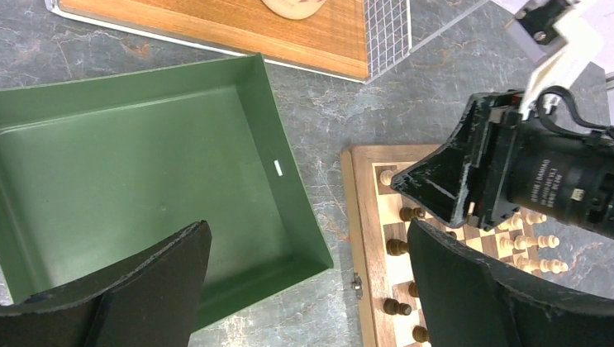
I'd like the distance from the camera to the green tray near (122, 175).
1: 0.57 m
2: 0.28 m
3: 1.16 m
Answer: 2
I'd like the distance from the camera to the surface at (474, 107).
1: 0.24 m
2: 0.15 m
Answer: 1
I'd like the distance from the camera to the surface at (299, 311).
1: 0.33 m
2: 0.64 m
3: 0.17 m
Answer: 1
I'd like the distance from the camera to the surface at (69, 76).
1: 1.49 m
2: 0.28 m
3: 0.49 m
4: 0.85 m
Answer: 2
